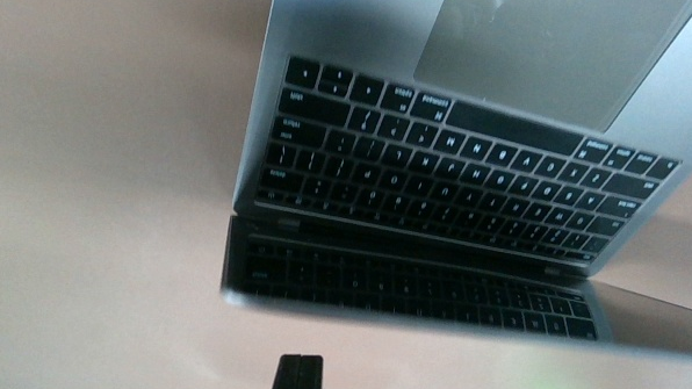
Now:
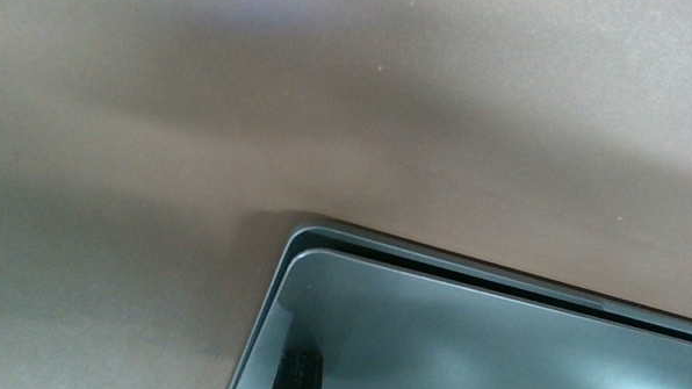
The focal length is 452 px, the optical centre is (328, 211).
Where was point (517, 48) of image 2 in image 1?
out of view
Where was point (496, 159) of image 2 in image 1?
out of view
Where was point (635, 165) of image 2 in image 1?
out of view
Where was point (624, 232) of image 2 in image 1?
out of view
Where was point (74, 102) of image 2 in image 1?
out of view
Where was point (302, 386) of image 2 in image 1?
on the gripper
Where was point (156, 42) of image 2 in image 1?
out of view
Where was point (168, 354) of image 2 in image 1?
[219, 4]
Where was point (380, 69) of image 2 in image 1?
out of view
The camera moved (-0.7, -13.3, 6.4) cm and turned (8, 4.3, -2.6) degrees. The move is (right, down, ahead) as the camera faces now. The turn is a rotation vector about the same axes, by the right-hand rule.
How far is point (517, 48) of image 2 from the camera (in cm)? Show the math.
Match in image 1: out of view, so can't triangulate
Estimated depth ≈ 12.6 cm
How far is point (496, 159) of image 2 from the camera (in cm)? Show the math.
Match in image 1: out of view, so can't triangulate
Estimated depth ≈ 14.4 cm
